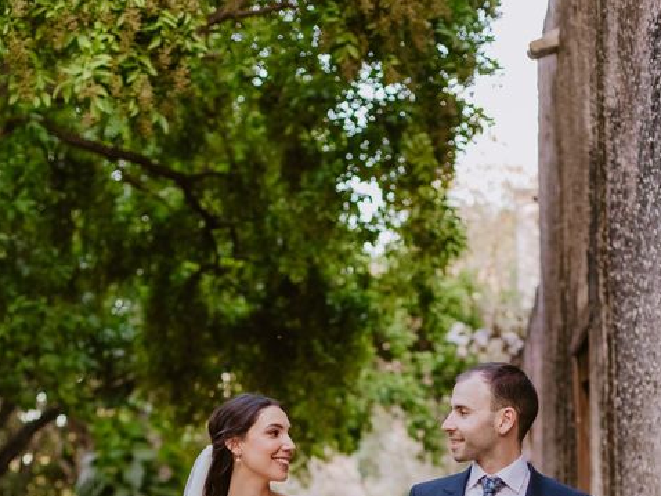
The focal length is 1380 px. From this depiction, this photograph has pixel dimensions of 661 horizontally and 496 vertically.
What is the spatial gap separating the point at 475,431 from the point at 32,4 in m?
4.33

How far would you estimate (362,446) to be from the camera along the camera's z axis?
117ft

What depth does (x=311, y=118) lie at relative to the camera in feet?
43.6

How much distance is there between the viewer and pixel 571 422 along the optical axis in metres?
11.7

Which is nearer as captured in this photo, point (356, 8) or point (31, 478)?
point (356, 8)

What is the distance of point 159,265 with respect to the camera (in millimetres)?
15518

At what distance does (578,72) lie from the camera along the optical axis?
10284 millimetres

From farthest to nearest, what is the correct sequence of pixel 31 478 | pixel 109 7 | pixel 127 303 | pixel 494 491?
pixel 31 478, pixel 127 303, pixel 109 7, pixel 494 491

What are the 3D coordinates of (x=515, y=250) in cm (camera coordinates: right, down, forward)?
(422, 6, 3151)

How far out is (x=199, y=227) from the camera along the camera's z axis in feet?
51.0

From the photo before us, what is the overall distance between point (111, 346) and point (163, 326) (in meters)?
2.82

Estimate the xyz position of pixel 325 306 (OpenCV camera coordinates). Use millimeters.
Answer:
(-54, 649, 15457)

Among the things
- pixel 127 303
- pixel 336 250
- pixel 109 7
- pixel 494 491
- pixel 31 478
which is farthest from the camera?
pixel 31 478

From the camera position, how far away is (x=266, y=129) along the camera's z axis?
1422 cm

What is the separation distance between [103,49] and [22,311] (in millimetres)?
6370

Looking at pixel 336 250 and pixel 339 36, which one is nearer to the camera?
pixel 339 36

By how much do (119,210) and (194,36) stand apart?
6889 mm

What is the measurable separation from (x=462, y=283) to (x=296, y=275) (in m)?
7.58

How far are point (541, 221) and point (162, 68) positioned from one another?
20.3 feet

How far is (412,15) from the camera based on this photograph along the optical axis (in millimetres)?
10198

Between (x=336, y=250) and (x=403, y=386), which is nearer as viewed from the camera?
(x=336, y=250)

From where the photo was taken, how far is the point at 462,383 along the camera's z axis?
5.10 meters

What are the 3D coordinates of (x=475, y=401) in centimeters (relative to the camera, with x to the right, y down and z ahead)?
(52, 56, 501)
